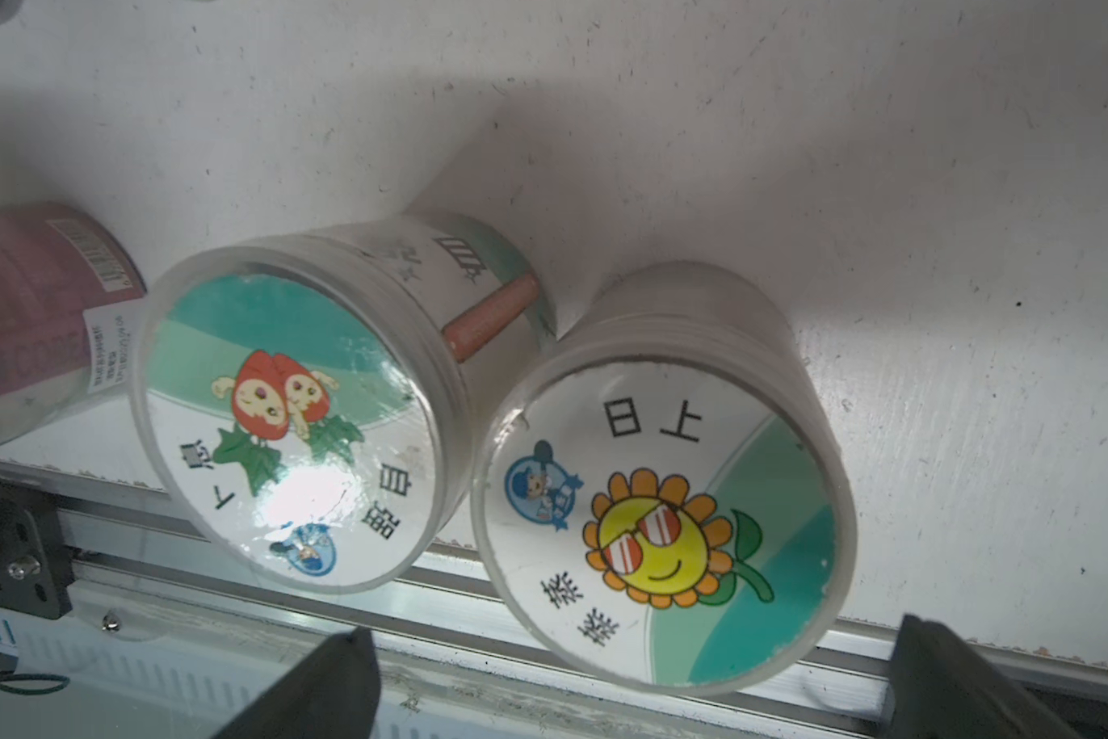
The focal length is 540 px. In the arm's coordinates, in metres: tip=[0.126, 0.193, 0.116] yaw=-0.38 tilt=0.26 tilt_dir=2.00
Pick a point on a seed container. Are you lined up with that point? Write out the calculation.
Seed container: pixel (663, 495)
Going straight down, the gripper lands at: (616, 602)
Offset right in the image ≈ 0.008 m
Offset up in the image ≈ 0.023 m
Image right, in the arm's axes = (cos(yaw), sin(yaw)) = (cos(-0.38), sin(-0.38)) = (0.929, -0.371)
Image up, in the arm's axes = (-sin(yaw), cos(yaw)) = (0.371, 0.929)
Move = offset right · image right + offset up · image up = 0.008 · (0.929, -0.371) + 0.023 · (0.371, 0.929) = (0.016, 0.018) m
Goal = tip + move = (0.126, 0.193) + (0.016, 0.018) = (0.142, 0.211) m
Length of the move = √(0.016² + 0.018²) = 0.024 m
Lined up (within 0.02 m)? 0.024 ≥ 0.02, so no
